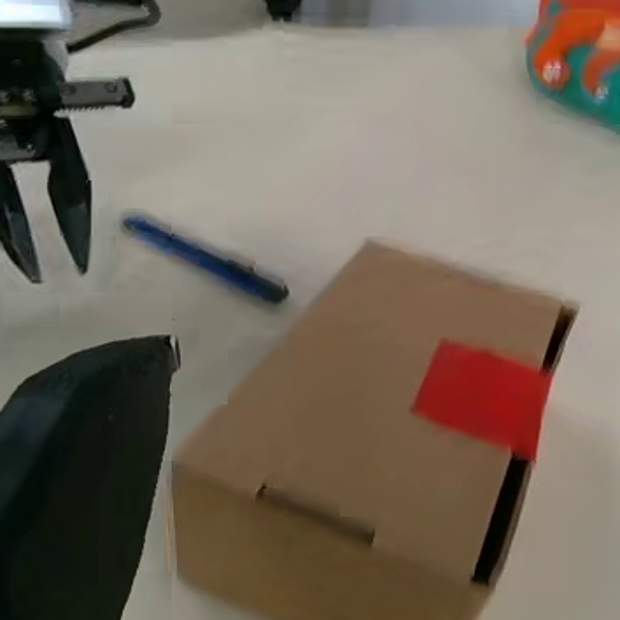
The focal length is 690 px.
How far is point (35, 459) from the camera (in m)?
0.064
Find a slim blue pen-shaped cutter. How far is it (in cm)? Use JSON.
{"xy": [204, 254], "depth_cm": 37.4}
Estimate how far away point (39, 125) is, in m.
0.299
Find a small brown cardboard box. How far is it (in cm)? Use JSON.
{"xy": [377, 505], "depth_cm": 18.8}
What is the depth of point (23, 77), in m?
0.279
